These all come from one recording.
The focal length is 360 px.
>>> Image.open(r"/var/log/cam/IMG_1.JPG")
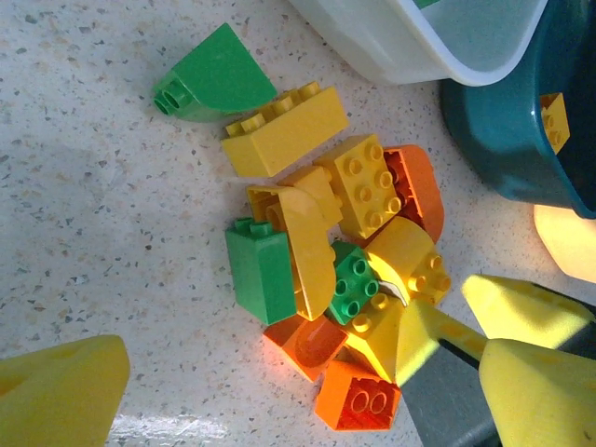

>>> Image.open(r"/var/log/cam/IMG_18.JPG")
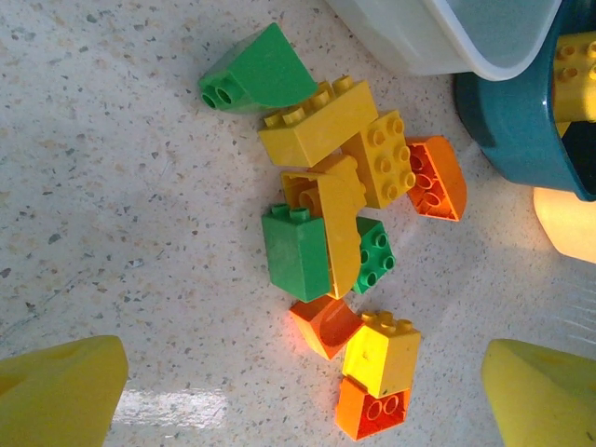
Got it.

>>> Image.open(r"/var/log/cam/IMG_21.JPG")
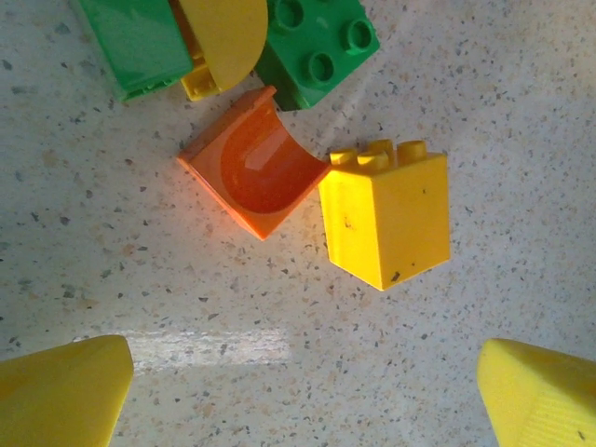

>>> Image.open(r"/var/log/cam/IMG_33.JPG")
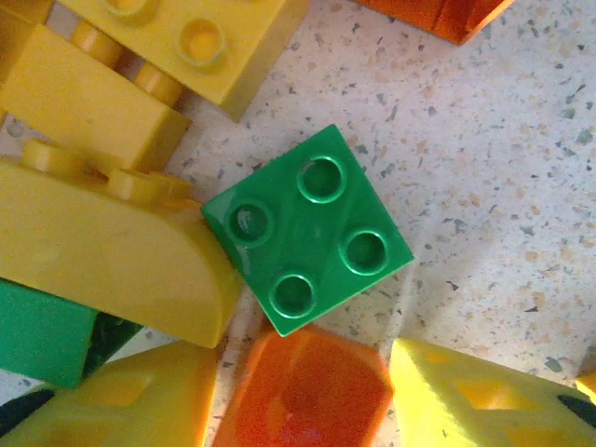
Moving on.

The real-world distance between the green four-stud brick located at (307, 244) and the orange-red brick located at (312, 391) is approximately 35 mm.
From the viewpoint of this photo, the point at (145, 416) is 57 mm away.
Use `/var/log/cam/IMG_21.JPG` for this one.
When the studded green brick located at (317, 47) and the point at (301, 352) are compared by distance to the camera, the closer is the studded green brick located at (317, 47).
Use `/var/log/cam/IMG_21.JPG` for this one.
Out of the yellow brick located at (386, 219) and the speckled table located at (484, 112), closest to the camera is the yellow brick.
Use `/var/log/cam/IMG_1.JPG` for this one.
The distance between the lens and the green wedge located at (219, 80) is 130 mm.
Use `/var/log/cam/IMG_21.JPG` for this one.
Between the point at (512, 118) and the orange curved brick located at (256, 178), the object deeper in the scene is the point at (512, 118).
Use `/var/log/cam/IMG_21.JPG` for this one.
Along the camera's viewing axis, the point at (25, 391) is 63 mm out.
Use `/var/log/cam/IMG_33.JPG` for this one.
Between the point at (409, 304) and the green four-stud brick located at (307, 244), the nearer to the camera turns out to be the green four-stud brick located at (307, 244).
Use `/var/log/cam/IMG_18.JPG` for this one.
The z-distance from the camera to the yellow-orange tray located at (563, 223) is 334 mm.
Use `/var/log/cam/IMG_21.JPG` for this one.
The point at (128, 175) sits 104 mm from the camera.
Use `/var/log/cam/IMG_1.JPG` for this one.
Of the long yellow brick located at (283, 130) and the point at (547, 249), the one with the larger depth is the point at (547, 249).
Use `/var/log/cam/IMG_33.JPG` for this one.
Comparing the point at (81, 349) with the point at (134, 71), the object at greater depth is the point at (134, 71).
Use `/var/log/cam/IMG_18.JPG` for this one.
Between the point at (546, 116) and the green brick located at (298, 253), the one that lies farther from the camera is the point at (546, 116).
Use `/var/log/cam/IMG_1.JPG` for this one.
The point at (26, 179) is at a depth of 128 mm.
